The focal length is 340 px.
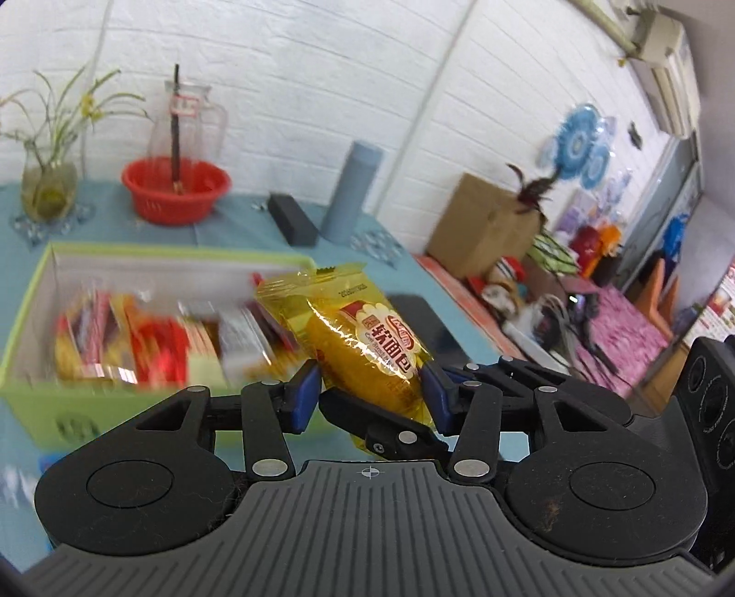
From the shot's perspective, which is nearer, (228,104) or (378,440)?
(378,440)

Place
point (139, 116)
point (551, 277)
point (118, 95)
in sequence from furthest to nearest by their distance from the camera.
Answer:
point (551, 277), point (139, 116), point (118, 95)

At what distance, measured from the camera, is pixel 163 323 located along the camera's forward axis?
8.94 inches

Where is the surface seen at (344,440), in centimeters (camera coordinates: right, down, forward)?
(-2.9, 14.3, 29.8)

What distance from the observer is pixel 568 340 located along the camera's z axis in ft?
2.372

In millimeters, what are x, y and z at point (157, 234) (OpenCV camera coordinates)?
(-319, -77, 424)

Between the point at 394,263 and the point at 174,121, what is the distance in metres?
0.463

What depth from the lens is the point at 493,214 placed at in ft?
2.614

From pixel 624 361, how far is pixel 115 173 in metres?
1.556

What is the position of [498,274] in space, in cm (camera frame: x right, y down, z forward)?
(33.5, -3.5, 89.2)

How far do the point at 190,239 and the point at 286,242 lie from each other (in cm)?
16.3

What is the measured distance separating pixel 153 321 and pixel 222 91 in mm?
464

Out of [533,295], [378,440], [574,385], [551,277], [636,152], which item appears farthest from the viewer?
[636,152]

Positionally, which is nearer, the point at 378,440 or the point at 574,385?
the point at 378,440

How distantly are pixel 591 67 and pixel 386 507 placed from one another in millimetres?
1283

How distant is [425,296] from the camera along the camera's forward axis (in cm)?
57.5

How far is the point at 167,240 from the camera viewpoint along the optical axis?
424 mm

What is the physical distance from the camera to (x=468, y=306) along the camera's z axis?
2.596ft

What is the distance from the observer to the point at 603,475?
5.0 centimetres

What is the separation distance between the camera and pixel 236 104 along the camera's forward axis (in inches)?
20.22

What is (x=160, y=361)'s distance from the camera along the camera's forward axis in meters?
0.205

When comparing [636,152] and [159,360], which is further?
[636,152]

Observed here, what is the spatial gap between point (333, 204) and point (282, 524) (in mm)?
578
